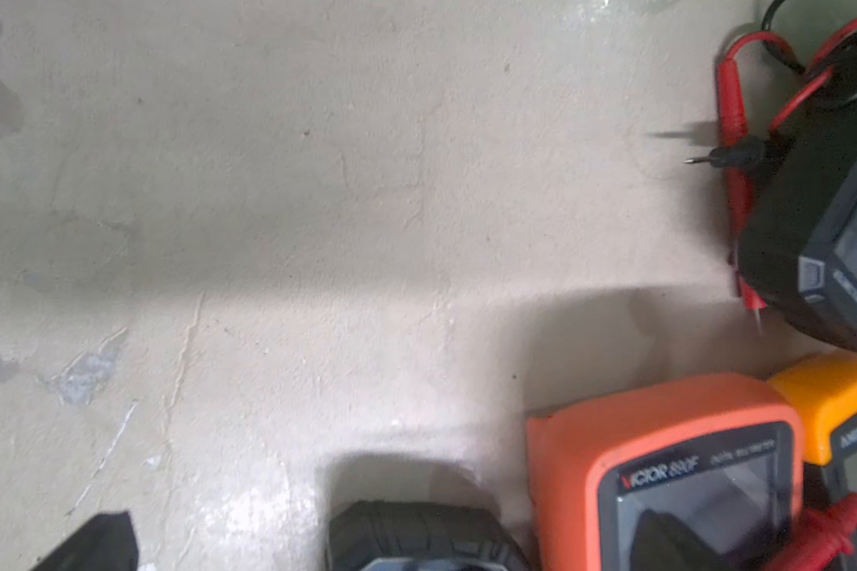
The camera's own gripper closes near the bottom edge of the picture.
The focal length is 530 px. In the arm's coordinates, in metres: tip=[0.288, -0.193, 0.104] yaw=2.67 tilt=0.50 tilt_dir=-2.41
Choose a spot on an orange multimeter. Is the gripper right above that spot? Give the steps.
Orange multimeter: at (688, 446)
Where the gripper would land: (343, 401)
Error right in the picture ≈ 0.094 m
Error up in the picture ≈ -0.005 m
Picture right, in the arm's axes = (cos(yaw), sin(yaw)) = (cos(2.67), sin(2.67)) = (-0.891, 0.454)
Picture up, in the arm's axes = (-sin(yaw), cos(yaw)) = (-0.454, -0.891)
Move = error right * picture right + error up * picture up = 0.094 * (-0.891, 0.454) + (-0.005) * (-0.454, -0.891) = (-0.081, 0.047) m
Goal = tip + move = (0.288, -0.193) + (-0.081, 0.047) = (0.207, -0.146) m
Length of the move = sqrt((-0.081)^2 + 0.047^2) = 0.094 m
Lined up (within 0.02 m)? 0.094 >= 0.02, so no
